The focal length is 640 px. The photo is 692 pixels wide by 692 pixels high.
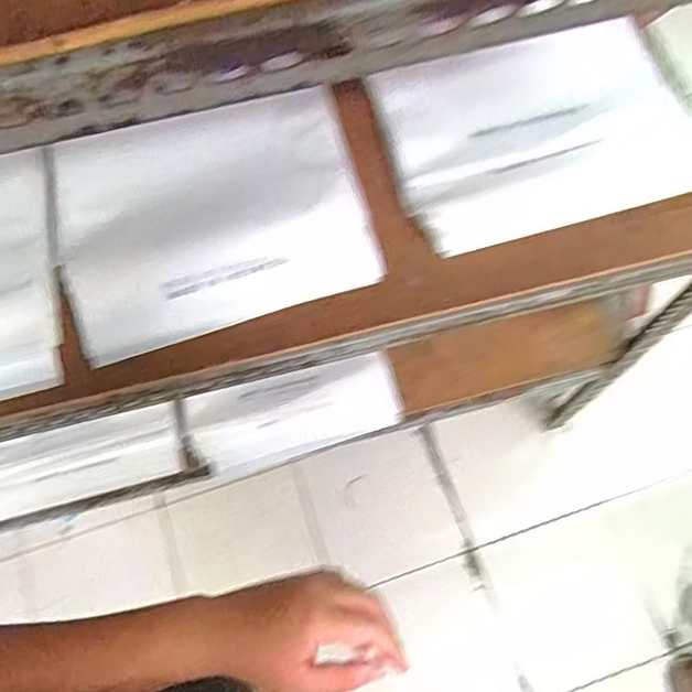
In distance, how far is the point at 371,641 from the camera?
0.467m

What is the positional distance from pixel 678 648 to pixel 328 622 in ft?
3.691

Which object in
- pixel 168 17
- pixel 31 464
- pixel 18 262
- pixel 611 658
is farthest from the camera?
pixel 611 658

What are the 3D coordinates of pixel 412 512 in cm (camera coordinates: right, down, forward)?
(14.4, 36.1, 139.1)

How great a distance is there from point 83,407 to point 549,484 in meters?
1.062

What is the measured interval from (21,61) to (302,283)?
1.321 feet

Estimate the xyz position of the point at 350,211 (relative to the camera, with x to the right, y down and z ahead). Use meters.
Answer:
(0.005, -0.143, 0.680)

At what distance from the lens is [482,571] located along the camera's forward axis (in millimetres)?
1329

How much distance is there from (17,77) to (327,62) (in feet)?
0.446

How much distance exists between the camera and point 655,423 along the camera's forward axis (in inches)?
56.70

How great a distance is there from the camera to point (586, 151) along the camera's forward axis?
27.25 inches

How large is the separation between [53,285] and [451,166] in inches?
17.22

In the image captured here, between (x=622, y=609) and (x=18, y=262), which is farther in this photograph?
(x=622, y=609)

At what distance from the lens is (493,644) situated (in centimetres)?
128.2

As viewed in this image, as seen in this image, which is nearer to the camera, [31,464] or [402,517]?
[31,464]

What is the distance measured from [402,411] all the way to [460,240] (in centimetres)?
39.5

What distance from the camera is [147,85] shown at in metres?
0.289

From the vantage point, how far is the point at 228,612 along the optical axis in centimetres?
47.8

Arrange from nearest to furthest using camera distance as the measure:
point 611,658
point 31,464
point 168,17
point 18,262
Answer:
point 168,17 < point 18,262 < point 31,464 < point 611,658

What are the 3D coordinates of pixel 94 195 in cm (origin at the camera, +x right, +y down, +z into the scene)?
(-27.1, -16.2, 69.1)

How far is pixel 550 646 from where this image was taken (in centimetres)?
128.1

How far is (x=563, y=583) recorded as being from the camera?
133.4 centimetres

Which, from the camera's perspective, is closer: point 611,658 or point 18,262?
point 18,262
